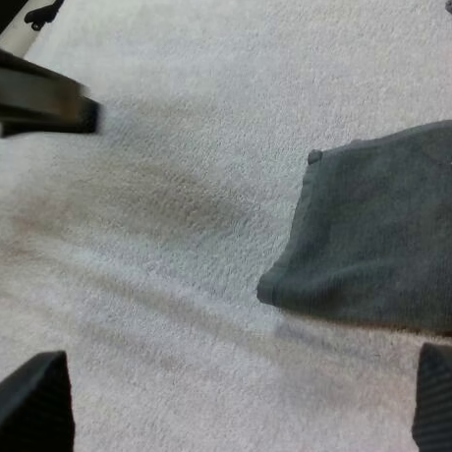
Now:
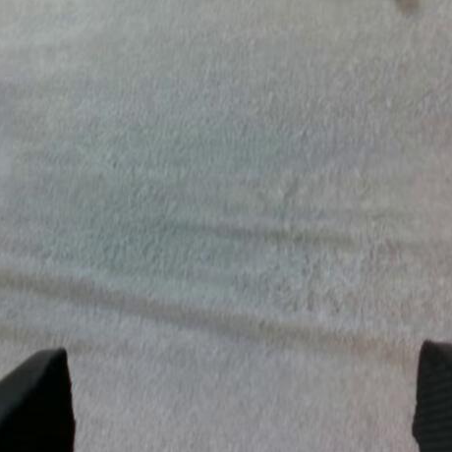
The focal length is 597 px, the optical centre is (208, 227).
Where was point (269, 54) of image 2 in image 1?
[400, 104]
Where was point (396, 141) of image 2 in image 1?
out of view
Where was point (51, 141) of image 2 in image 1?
[170, 160]
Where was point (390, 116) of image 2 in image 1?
out of view
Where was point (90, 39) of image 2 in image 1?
[221, 67]
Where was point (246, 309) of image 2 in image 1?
[344, 356]
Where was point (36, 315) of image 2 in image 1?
[134, 324]
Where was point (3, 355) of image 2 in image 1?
[98, 356]
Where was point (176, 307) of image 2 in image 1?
[272, 341]
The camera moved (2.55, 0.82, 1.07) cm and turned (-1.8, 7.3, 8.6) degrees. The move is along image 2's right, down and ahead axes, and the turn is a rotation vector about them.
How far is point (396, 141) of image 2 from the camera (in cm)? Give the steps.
In image 1: out of view, so can't triangulate
Depth by eye ≈ 42.1 cm
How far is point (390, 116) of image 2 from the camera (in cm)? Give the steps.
In image 1: out of view, so can't triangulate
Depth by eye ≈ 42.9 cm
